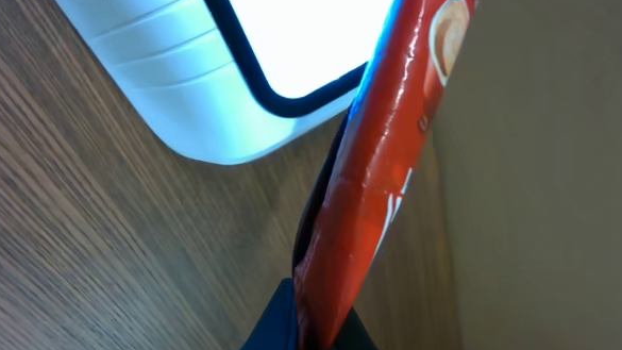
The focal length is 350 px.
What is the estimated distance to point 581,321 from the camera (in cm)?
31.1

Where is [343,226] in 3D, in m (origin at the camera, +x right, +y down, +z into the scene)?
(0.006, 0.009, 0.063)

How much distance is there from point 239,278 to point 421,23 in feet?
0.597

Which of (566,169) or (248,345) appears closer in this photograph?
(248,345)

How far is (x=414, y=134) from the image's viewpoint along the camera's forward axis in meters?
0.062

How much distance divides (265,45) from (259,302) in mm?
171

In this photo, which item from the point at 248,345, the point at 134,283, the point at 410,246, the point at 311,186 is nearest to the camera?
the point at 248,345

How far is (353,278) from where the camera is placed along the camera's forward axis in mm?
64

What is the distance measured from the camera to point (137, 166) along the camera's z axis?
0.152 meters

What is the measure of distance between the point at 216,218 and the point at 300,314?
0.127m

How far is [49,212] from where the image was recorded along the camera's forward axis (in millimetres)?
135

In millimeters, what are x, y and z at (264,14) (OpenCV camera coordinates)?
(-14, -47, 99)

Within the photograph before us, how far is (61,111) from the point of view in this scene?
12.9 centimetres

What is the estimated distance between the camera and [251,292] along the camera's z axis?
21.6 centimetres

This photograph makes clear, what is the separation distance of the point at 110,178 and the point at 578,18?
0.828ft

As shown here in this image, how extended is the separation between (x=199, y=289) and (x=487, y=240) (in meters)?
0.280

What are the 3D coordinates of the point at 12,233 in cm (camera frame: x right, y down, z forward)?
(-11.3, 2.2, 12.9)

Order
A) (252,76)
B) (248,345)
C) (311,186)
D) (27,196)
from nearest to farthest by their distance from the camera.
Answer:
(248,345), (252,76), (27,196), (311,186)

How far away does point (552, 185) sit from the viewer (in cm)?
25.5

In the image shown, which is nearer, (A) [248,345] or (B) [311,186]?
(A) [248,345]

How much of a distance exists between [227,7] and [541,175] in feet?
0.849

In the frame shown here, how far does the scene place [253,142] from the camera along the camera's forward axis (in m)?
0.116

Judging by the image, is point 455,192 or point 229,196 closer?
point 229,196
